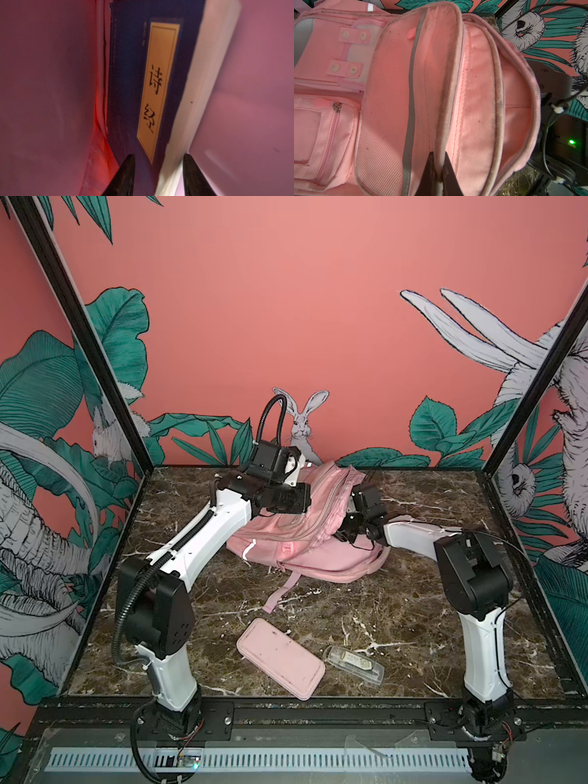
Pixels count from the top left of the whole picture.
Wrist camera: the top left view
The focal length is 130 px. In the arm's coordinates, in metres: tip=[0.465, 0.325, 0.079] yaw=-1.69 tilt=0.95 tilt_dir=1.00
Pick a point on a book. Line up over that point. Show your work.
Book: pixel (127, 70)
Spot straight below the gripper: (160, 158)
Error right in the image ≈ -0.052 m
Error up in the image ≈ 0.064 m
Image right, in the arm's axes = (cos(yaw), sin(yaw)) = (cos(-1.69), sin(-1.69)) = (-0.119, -0.993)
Image up, in the arm's axes = (-sin(yaw), cos(yaw)) = (0.993, -0.119)
Move = error right × image right + error up × image up = -0.052 × (-0.119, -0.993) + 0.064 × (0.993, -0.119) = (0.070, 0.044) m
Goal = tip + move = (0.465, 0.325) + (0.070, 0.044) = (0.535, 0.369) m
Length of the move = √(0.070² + 0.044²) = 0.083 m
Already lined up (within 0.02 m)? 0.083 ≥ 0.02, so no
